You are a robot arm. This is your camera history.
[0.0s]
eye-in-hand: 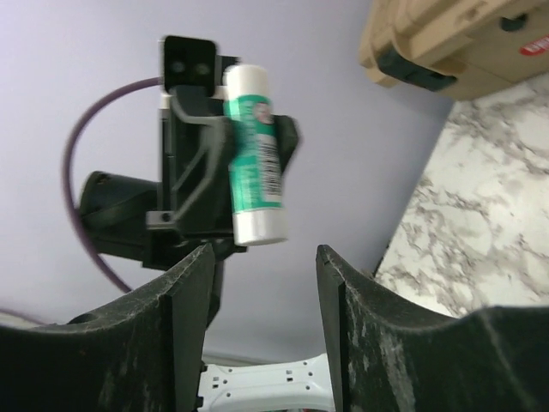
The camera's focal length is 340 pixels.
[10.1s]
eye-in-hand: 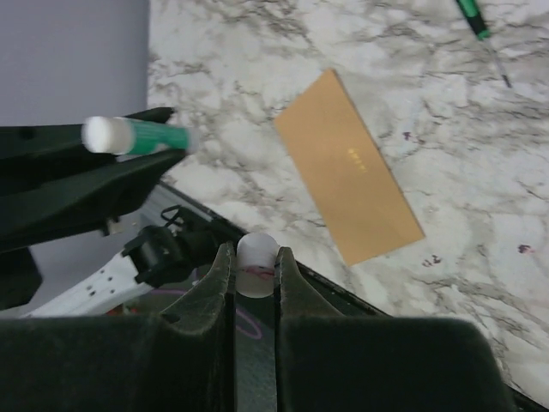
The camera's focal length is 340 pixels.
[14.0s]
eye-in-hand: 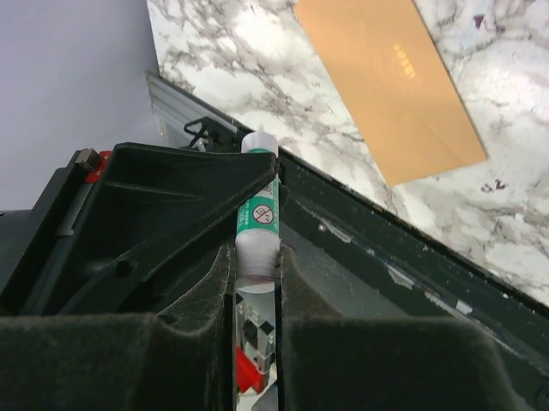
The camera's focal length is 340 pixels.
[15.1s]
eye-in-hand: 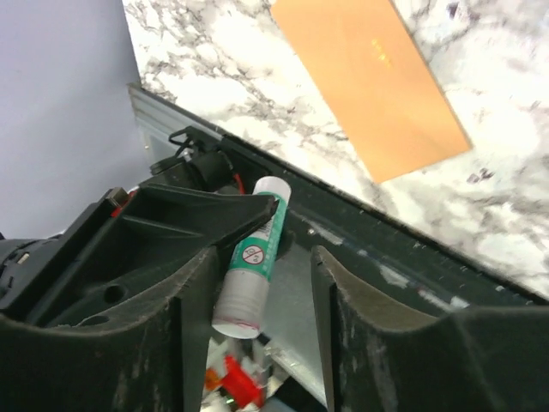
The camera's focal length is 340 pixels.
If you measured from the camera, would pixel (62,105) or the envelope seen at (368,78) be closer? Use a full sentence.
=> Between pixel (62,105) and the envelope seen at (368,78), the one closer to the camera is the envelope seen at (368,78).
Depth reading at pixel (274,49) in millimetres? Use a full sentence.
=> In this image, the depth of pixel (274,49) is roughly 381 millimetres.
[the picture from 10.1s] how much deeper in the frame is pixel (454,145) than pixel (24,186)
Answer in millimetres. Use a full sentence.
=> From the camera, pixel (454,145) is more distant than pixel (24,186) by 137 millimetres.
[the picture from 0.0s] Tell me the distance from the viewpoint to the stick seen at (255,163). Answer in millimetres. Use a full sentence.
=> The depth of the stick seen at (255,163) is 129 millimetres.
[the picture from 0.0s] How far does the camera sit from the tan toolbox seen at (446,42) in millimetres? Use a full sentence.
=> The range from the camera to the tan toolbox seen at (446,42) is 383 millimetres.
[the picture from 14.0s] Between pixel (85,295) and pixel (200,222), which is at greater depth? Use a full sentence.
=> Looking at pixel (85,295) and pixel (200,222), the one further back is pixel (200,222).
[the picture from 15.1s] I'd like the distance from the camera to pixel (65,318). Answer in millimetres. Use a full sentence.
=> Looking through the camera, pixel (65,318) is about 136 millimetres away.
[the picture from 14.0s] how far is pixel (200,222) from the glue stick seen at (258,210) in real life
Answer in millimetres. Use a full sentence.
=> The straight-line distance between the glue stick seen at (258,210) and pixel (200,222) is 28 millimetres.
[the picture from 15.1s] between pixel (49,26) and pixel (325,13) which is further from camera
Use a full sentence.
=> Comparing how far pixel (49,26) and pixel (325,13) are from the camera, the farther is pixel (49,26).
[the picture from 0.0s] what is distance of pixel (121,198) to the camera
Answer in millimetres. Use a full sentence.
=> The depth of pixel (121,198) is 262 millimetres.
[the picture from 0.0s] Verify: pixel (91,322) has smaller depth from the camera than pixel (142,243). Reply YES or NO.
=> YES
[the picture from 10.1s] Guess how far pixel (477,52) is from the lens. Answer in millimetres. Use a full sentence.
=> As far as I can tell, pixel (477,52) is 300 millimetres from the camera.
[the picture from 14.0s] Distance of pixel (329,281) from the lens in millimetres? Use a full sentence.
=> From where the picture was taken, pixel (329,281) is about 560 millimetres away.
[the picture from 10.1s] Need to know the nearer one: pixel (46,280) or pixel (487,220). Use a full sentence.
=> In the comparison between pixel (46,280) and pixel (487,220), the closer to the camera is pixel (487,220).
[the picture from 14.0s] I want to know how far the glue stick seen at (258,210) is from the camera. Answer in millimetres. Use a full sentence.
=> As far as I can tell, the glue stick seen at (258,210) is 159 millimetres from the camera.
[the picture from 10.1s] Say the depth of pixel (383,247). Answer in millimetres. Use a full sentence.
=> The picture puts pixel (383,247) at a depth of 395 millimetres.
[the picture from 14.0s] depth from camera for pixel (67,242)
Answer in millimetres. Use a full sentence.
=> The distance from the camera to pixel (67,242) is 139 millimetres.
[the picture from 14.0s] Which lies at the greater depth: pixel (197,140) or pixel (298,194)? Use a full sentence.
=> Of pixel (197,140) and pixel (298,194), the more remote from the camera is pixel (197,140).
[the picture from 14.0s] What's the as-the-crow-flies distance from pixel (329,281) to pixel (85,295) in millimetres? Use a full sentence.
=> From pixel (329,281) to pixel (85,295) it is 471 millimetres.
